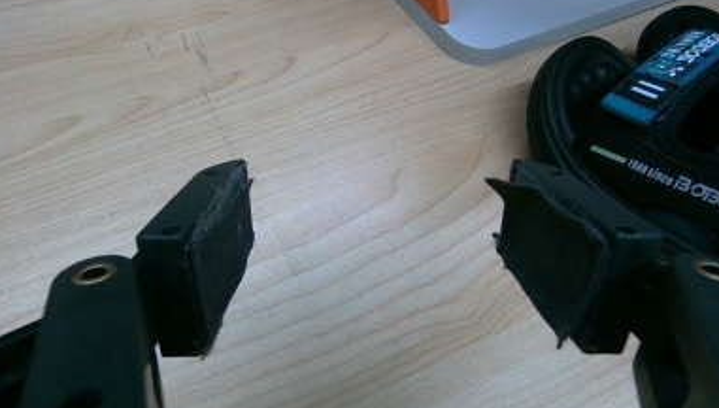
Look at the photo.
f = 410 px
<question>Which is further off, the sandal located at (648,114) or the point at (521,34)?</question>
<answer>the point at (521,34)</answer>
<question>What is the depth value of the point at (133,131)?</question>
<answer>Roughly 20.2 cm from the viewpoint.</answer>
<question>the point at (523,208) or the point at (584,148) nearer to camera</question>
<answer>It looks like the point at (523,208) is nearer.</answer>
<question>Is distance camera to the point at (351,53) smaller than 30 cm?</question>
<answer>Yes</answer>
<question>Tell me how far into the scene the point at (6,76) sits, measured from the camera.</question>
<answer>Close to 21.4 cm.</answer>
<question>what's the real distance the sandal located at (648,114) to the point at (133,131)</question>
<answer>Best guess: 22.9 cm.</answer>
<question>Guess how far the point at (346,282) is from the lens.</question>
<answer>17.0 cm from the camera.</answer>
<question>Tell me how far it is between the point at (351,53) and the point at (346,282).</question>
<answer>It's about 14.3 cm.</answer>
